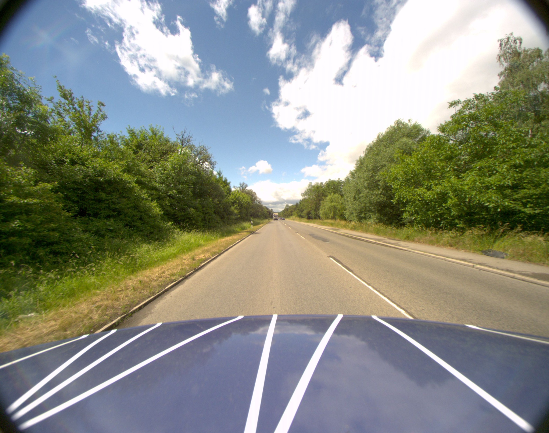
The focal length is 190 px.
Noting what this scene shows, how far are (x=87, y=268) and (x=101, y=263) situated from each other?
1.20 feet

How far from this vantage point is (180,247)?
9.83 meters

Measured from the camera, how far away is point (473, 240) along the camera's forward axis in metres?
8.49

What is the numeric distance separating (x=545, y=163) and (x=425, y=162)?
14.3 ft

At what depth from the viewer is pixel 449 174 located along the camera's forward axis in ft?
37.1

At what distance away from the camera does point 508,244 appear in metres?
7.18

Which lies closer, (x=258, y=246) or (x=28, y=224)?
(x=28, y=224)

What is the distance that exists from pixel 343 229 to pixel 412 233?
10.9 m

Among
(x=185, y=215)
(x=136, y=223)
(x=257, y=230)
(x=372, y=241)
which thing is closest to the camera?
(x=136, y=223)

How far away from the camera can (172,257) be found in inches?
327

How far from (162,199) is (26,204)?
31.8 feet

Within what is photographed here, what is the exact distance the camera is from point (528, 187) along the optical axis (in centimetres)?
889

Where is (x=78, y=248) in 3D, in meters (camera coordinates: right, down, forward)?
(-6.04, 0.90, 5.89)

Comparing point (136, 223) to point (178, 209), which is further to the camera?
point (178, 209)

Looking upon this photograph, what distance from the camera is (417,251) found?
30.9 feet

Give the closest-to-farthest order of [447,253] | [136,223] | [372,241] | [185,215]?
1. [447,253]
2. [136,223]
3. [372,241]
4. [185,215]

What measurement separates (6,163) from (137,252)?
4.70m

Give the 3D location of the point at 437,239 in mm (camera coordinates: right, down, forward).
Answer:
(8477, 1063, 10068)

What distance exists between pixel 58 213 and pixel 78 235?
3.01 feet

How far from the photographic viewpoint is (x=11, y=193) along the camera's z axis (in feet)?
16.0

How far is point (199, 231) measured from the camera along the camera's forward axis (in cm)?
1617

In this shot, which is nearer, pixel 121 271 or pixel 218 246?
pixel 121 271

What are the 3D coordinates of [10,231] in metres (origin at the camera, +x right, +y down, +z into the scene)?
(-5.94, 0.30, 4.32)
